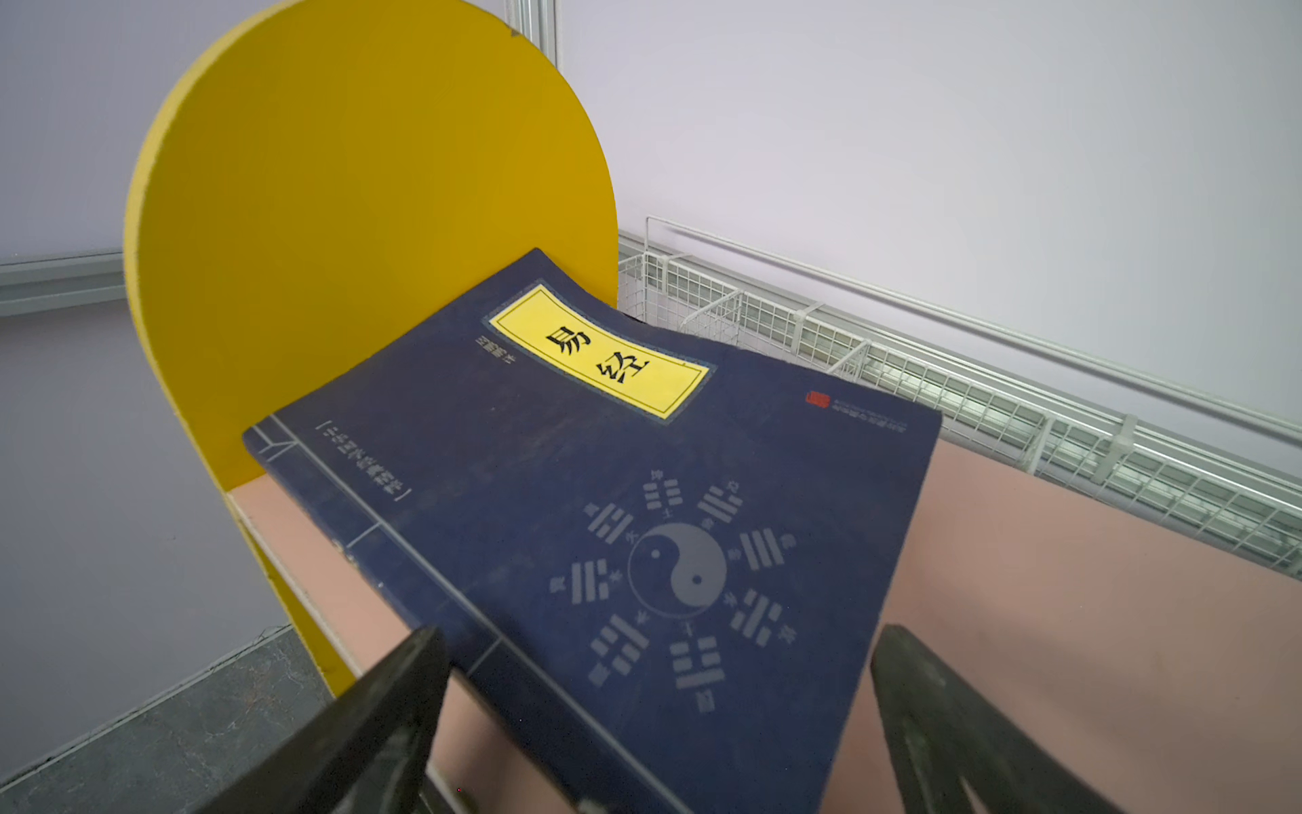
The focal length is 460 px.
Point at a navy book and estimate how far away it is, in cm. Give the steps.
Position in the image: (617, 496)
Opposite edges: (495, 709), (650, 327)
Size in pixels = √((650 - 495)² + (709 - 327)²) = 412 px
Real size ≈ 13.0 cm
Depth = focal length · real size / size in pixels = 460 · 13.0 / 412 = 14.5 cm
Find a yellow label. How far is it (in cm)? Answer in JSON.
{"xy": [653, 380], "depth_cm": 17.0}
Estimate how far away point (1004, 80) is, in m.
0.26
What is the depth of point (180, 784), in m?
0.41
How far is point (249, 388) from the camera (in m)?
0.15
